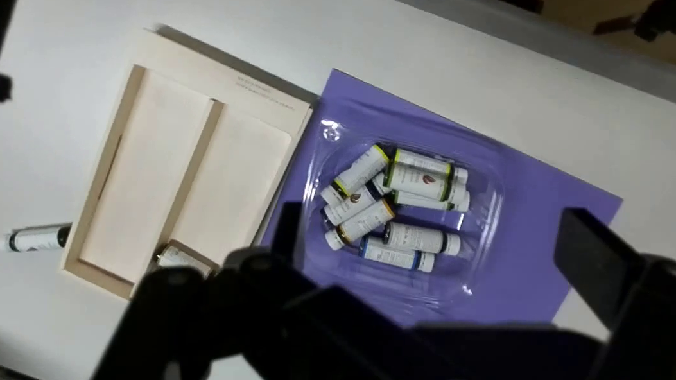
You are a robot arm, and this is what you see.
Q: How far off is the wooden tray from whoever took this picture? Give it in cm. Answer in a sentence.
A: The depth at the wooden tray is 46.4 cm.
Q: Estimate the camera's range to the purple mat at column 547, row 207. Give it in cm. Answer in a sentence.
A: The purple mat lies at roughly 50.2 cm from the camera.
Q: With the gripper opened to 40 cm, will the wooden tray fit between the fingers?
A: Yes.
